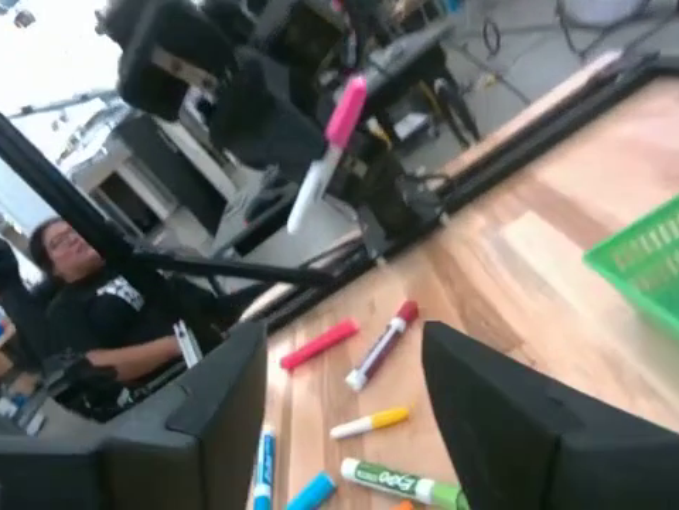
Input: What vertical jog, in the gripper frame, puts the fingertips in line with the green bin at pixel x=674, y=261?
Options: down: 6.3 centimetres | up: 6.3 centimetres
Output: down: 6.3 centimetres
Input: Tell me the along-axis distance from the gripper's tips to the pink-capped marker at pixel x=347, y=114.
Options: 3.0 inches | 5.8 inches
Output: 5.8 inches
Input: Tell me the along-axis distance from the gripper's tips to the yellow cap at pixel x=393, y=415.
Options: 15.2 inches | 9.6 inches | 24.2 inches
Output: 9.6 inches
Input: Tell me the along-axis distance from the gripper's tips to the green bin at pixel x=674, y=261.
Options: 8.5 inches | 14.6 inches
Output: 8.5 inches
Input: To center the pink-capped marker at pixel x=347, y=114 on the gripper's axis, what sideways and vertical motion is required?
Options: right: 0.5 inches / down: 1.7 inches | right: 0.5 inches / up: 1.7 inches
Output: right: 0.5 inches / up: 1.7 inches
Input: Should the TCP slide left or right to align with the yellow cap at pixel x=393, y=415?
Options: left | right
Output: right
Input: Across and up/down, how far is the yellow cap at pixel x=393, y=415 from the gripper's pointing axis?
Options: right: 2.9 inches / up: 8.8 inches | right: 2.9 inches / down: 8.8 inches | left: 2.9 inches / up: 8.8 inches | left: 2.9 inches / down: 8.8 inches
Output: right: 2.9 inches / down: 8.8 inches
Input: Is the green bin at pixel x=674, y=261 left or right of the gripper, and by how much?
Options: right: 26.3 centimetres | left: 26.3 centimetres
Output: right: 26.3 centimetres
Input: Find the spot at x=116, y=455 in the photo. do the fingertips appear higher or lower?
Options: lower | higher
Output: higher
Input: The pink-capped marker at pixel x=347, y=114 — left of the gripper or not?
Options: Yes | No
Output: No
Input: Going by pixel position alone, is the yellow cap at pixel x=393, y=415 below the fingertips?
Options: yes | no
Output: yes
